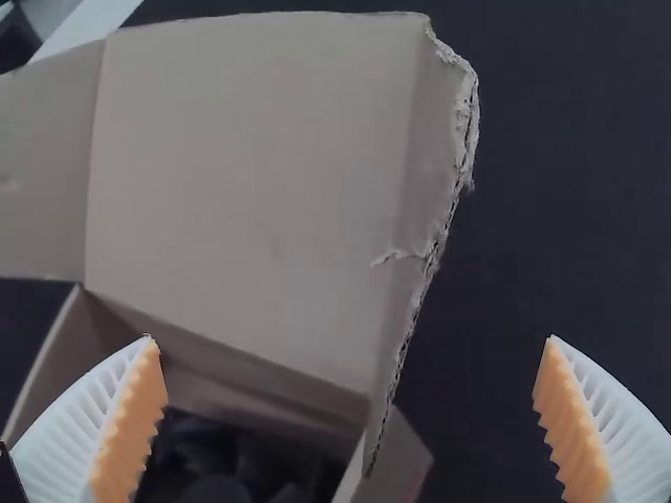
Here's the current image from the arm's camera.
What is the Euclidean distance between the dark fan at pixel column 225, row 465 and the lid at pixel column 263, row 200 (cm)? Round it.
14 centimetres
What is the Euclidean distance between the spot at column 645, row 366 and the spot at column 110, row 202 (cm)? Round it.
27 centimetres
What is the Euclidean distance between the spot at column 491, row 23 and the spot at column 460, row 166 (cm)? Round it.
40 centimetres
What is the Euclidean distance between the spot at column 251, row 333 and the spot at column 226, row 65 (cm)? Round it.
10 centimetres
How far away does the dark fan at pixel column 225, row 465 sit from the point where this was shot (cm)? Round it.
26 centimetres
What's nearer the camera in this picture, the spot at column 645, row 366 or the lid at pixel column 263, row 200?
the lid at pixel column 263, row 200
